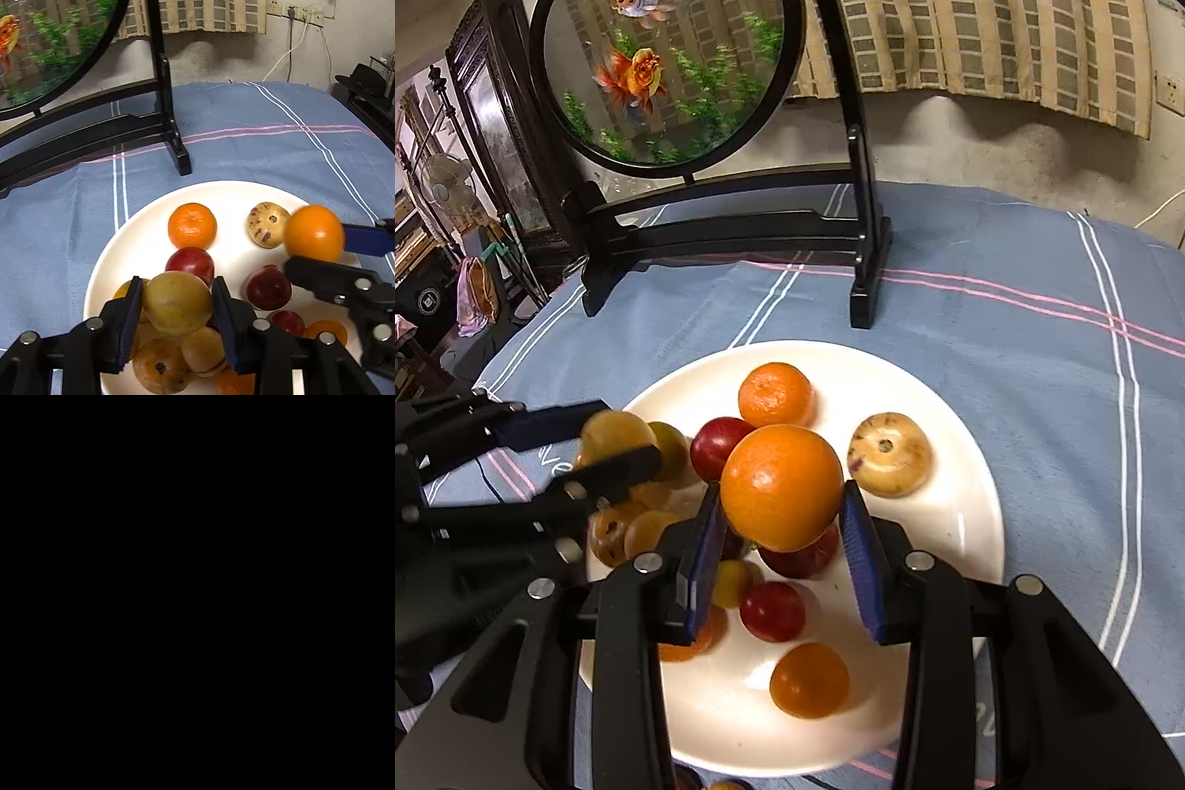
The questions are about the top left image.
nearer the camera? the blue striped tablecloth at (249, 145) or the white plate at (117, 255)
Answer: the white plate
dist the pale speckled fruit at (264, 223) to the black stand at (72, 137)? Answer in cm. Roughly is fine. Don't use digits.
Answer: twenty-seven centimetres
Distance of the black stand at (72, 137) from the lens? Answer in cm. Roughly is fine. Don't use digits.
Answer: twenty-eight centimetres
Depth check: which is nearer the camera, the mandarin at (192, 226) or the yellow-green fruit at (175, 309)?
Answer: the yellow-green fruit
